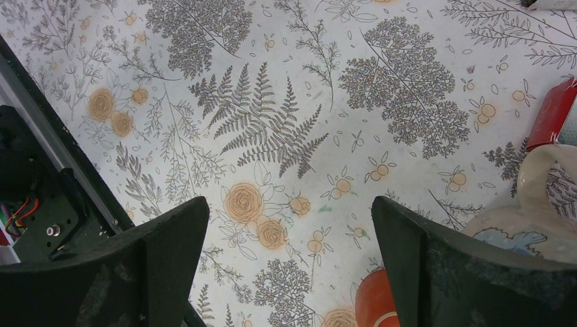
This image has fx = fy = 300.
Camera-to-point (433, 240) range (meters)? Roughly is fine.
The distance from the camera to point (433, 240) is 0.09 m.
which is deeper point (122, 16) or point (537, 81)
Between point (122, 16) and point (537, 81), the greater distance from the camera belongs to point (122, 16).
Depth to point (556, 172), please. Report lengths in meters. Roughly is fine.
The estimated depth of point (556, 172) from the camera is 0.22 m.
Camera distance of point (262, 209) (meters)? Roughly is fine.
From the lens, point (262, 209) is about 0.28 m away.
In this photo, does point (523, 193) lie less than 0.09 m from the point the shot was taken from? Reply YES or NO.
NO.
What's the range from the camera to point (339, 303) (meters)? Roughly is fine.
The depth of point (339, 303) is 0.26 m.
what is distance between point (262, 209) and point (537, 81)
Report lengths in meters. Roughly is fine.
The actual distance between point (262, 209) and point (537, 81) is close to 0.25 m.
